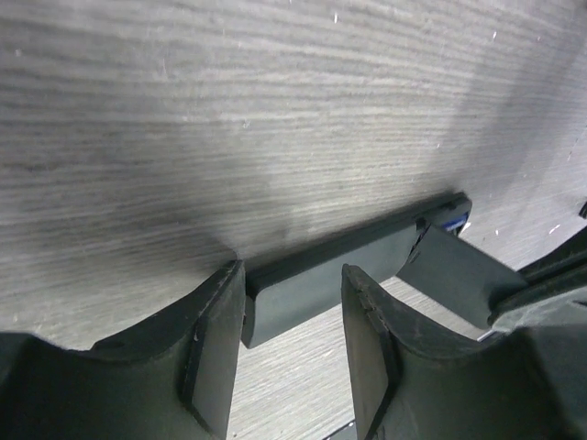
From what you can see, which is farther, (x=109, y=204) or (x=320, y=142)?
(x=320, y=142)

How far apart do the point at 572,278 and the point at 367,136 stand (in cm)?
11.9

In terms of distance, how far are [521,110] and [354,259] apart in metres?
0.14

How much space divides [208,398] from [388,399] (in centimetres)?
4.1

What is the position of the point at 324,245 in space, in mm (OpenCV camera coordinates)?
(14, 11, 174)

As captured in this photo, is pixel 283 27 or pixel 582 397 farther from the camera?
pixel 283 27

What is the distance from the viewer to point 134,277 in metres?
0.12

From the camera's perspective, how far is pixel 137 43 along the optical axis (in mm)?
91

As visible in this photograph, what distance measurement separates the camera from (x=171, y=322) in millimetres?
88

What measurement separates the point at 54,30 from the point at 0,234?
0.05 metres

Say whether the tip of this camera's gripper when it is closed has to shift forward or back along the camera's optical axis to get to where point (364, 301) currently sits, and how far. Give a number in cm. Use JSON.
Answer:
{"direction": "back", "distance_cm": 4.9}

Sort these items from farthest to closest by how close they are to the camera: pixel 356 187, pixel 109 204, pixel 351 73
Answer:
pixel 356 187 > pixel 351 73 > pixel 109 204

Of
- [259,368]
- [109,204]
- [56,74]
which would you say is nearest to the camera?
[56,74]

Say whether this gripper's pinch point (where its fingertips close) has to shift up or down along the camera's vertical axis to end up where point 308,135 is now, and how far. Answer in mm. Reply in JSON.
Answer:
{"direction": "up", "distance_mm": 48}

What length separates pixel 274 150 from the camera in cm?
13.2

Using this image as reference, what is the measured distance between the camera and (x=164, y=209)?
0.12m

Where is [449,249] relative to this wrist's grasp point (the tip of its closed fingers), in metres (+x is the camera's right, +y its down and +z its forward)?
(0.078, -0.004, 0.045)

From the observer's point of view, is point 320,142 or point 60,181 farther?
point 320,142

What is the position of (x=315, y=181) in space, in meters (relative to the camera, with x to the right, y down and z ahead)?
(0.009, -0.015, 0.153)

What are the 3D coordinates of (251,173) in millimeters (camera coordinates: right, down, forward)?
(-14, -15, 132)

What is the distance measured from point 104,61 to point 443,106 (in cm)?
14.4

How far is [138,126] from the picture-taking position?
0.10 meters

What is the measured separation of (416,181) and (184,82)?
0.13 meters

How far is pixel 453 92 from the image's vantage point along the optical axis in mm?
177

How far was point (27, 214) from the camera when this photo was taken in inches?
3.78

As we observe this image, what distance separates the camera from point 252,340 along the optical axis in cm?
16.2

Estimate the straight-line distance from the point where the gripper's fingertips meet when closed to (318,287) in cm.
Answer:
2.7
